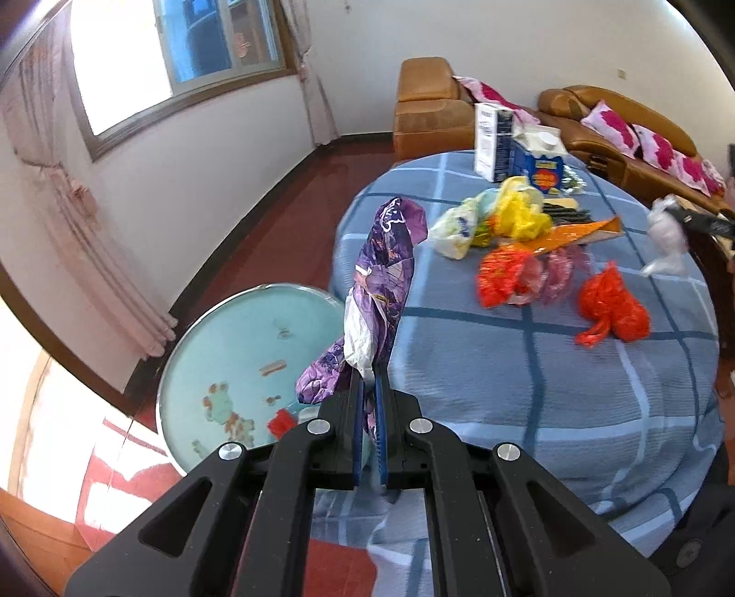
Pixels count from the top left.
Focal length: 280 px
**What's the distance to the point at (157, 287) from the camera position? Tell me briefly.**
The camera is 98.0 cm from the point at (157, 287).

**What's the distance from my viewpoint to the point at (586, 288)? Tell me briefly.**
I'd estimate 21.3 cm.

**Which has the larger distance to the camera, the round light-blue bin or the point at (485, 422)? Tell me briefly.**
The round light-blue bin sits farther back.

